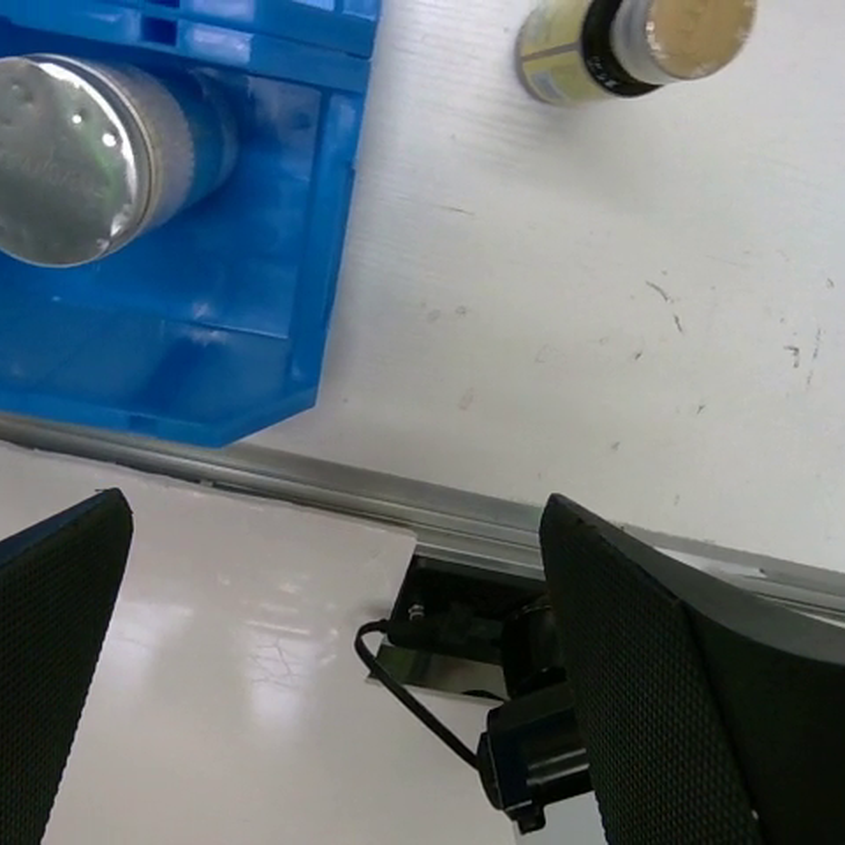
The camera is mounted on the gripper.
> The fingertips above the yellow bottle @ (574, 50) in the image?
No
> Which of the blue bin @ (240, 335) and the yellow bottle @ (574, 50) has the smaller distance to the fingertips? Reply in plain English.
Nearer: the yellow bottle
